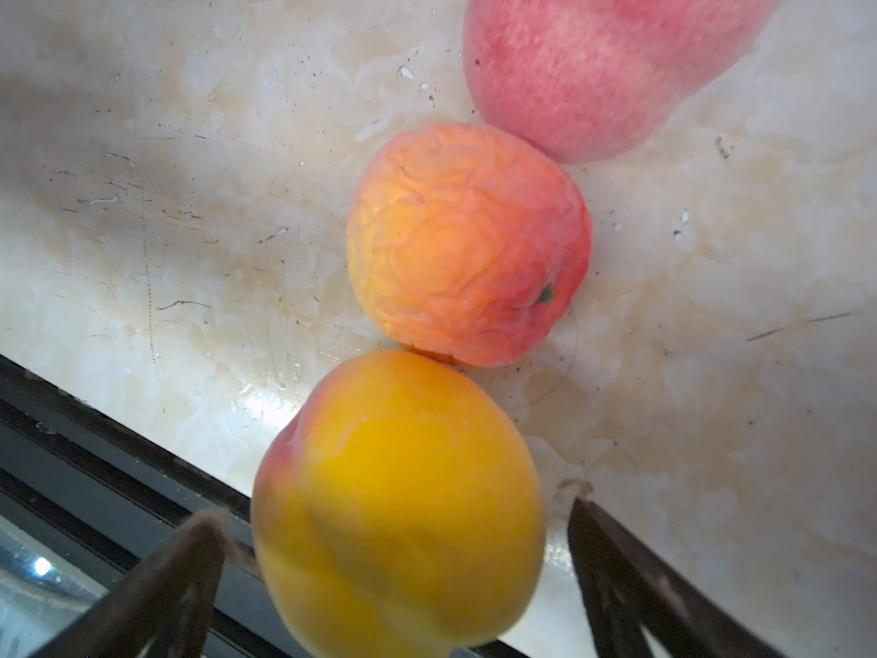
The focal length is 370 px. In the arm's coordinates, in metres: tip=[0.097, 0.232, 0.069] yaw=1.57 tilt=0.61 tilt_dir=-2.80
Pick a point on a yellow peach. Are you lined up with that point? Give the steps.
Yellow peach: pixel (394, 455)
Spot straight below the gripper: (398, 528)
Offset right in the image: about 0.002 m
Offset up in the image: about 0.020 m
Image right, in the arm's axes = (cos(yaw), sin(yaw)) = (cos(1.57), sin(1.57)) = (0.001, 1.000)
Image up, in the arm's axes = (-sin(yaw), cos(yaw)) = (-1.000, 0.001)
Move = offset right * image right + offset up * image up = 0.002 * (0.001, 1.000) + 0.020 * (-1.000, 0.001) = (-0.020, 0.002) m
New position = tip + move = (0.097, 0.232) + (-0.020, 0.002) = (0.077, 0.234) m
Distance to move = sqrt((-0.020)^2 + 0.002^2) = 0.02010 m
Lined up (within 0.02 m)? 0.02010 >= 0.02, so no
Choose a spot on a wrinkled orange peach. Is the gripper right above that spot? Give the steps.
Wrinkled orange peach: pixel (468, 244)
Spot straight below the gripper: (398, 528)
Offset right in the image: about 0.019 m
Offset up in the image: about 0.067 m
Image right, in the arm's axes = (cos(yaw), sin(yaw)) = (cos(1.57), sin(1.57)) = (0.001, 1.000)
Image up, in the arm's axes = (-sin(yaw), cos(yaw)) = (-1.000, 0.001)
Move = offset right * image right + offset up * image up = 0.019 * (0.001, 1.000) + 0.067 * (-1.000, 0.001) = (-0.067, 0.019) m
New position = tip + move = (0.097, 0.232) + (-0.067, 0.019) = (0.030, 0.251) m
Distance to move = sqrt((-0.067)^2 + 0.019^2) = 0.070 m
Lined up (within 0.02 m)? 0.070 >= 0.02, so no
